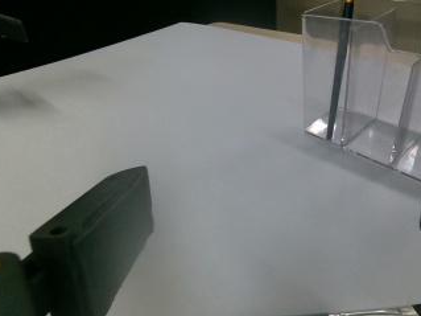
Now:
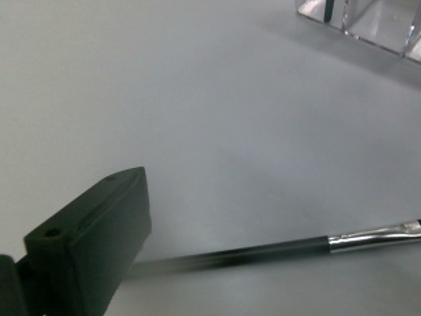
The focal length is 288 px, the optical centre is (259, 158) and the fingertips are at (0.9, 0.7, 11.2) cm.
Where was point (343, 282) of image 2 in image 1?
out of view
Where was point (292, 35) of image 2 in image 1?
[300, 146]
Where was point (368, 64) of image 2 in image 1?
[363, 172]
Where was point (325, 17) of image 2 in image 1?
[327, 136]
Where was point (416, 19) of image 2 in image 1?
[396, 141]
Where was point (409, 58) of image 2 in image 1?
[397, 170]
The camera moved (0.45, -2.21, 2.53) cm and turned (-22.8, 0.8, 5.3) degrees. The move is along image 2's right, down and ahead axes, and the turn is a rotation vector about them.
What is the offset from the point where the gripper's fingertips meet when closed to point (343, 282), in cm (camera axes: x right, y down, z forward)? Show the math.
In image 1: out of view, so can't triangulate
Depth ~ 11.8 cm
Right of the camera = (x - centre x) * depth / focal length = (343 - 259) * 11.8 / 288 = 3.4 cm
Down from the camera = (y - centre y) * depth / focal length = (282 - 158) * 11.8 / 288 = 5.1 cm
From the fingertips = (right, down, depth) - fingertips = (3.4, 5.1, 11.8) - (0.9, 0.7, 11.2) = (2.5, 4.4, 0.6) cm
Between the fingers? no
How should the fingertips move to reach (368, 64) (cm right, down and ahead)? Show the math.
In image 1: (363, 172)
Lens distortion: small
With the camera's turn undone = (363, 172) rotated by (22.8, -0.8, -5.3) degrees = (361, 43)
Shift in y = 43 - 64 = -21 px
Pixels from centre = 43 - 158 = -115 px
Depth = (focal length * move down - pixels from centre * move ahead) / shift = (288 * (-2.21) - (-115) * 2.53) / (-21) = (-636.48 - (-290.95)) / (-21) = -345.53 / (-21) = 16.5 cm
Right of the camera = (x - centre x) * depth / focal length = (368 - 259) * 16.5 / 288 = 6.2 cm
Down from the camera = (y - centre y) * depth / focal length = (64 - 158) * 16.5 / 288 = -5.4 cm
From the fingertips = (right, down, depth) - fingertips = (6.2, -5.4, 16.5) - (0.9, 0.7, 11.2) = (5.3, -6.1, 5.3) cm
Between the fingers? no
